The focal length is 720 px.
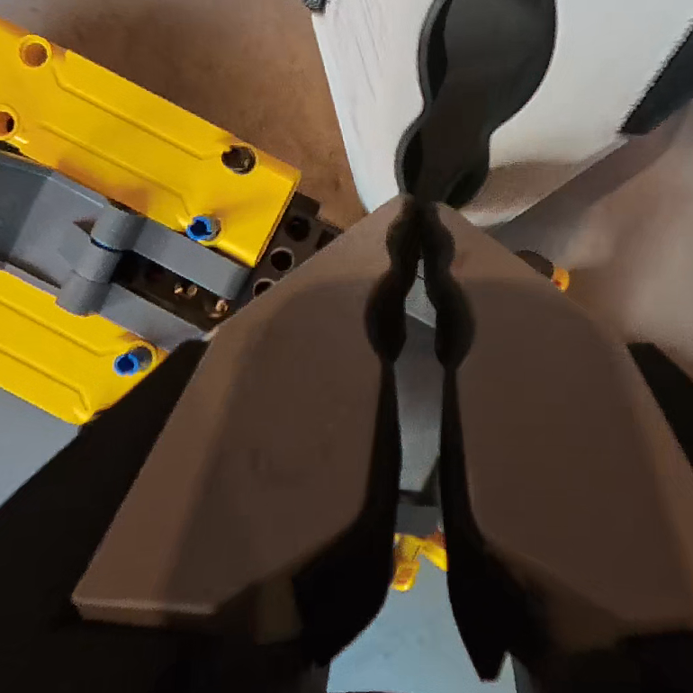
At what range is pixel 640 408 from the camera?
8.4 cm

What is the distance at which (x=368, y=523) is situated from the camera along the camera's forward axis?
77 millimetres

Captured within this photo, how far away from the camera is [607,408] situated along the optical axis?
0.084 metres

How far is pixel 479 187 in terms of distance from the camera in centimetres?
14.8

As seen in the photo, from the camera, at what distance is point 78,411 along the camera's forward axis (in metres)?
0.169
